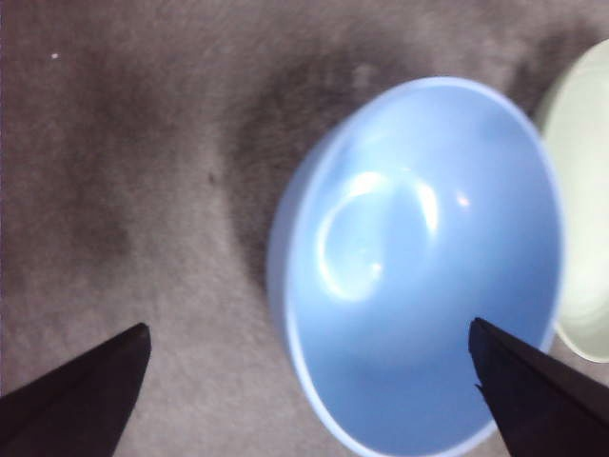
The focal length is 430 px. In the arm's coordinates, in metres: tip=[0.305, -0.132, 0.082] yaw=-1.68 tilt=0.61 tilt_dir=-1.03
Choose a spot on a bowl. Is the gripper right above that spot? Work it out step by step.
Bowl: at (419, 266)
Going straight down, the gripper lands at: (241, 301)
Offset right in the image ≈ 0.089 m
Offset up in the image ≈ 0.010 m
Image right, in the arm's axes = (cos(yaw), sin(yaw)) = (cos(-1.68), sin(-1.68)) = (-0.109, -0.994)
Image up, in the arm's axes = (-sin(yaw), cos(yaw)) = (0.994, -0.109)
Move = offset right × image right + offset up × image up = 0.089 × (-0.109, -0.994) + 0.010 × (0.994, -0.109) = (0.000, -0.090) m
Target = tip + move = (0.305, -0.132) + (0.000, -0.090) = (0.305, -0.222) m
Length of the move = √(0.000² + (-0.090)²) = 0.090 m
Lined up (within 0.02 m)? 0.090 ≥ 0.02, so no
